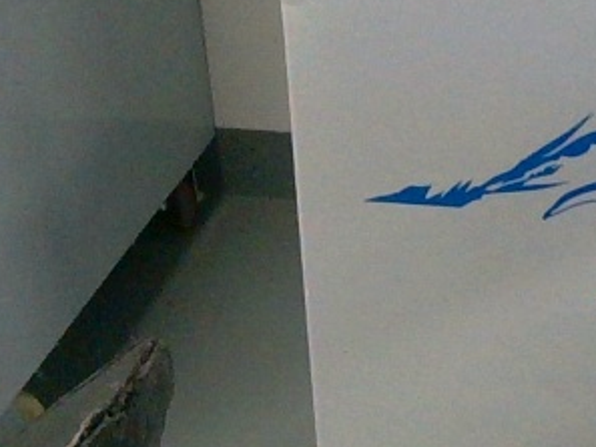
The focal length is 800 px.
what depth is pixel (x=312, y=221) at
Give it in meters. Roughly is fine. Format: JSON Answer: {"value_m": 0.39}
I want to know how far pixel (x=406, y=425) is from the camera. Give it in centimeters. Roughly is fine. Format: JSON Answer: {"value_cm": 44}
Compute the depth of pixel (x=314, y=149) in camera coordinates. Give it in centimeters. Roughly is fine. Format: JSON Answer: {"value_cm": 36}
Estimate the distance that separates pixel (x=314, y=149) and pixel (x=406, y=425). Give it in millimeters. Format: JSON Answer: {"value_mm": 174}
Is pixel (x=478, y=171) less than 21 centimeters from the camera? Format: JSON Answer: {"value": false}
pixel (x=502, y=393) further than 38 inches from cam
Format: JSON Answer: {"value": false}
